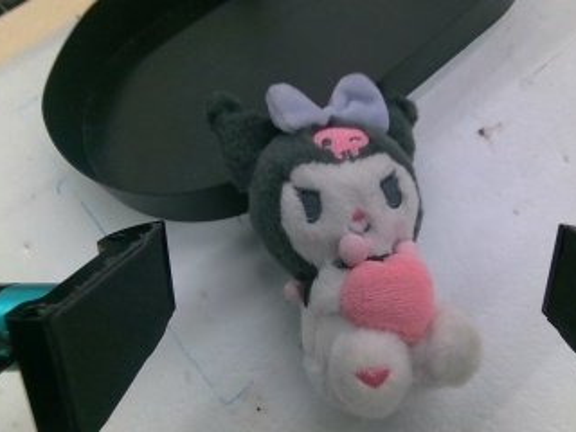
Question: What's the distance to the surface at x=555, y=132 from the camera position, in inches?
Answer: 7.0

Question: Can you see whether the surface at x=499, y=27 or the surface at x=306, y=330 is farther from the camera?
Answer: surface at x=499, y=27

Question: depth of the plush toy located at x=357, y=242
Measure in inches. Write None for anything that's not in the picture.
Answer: 4.6

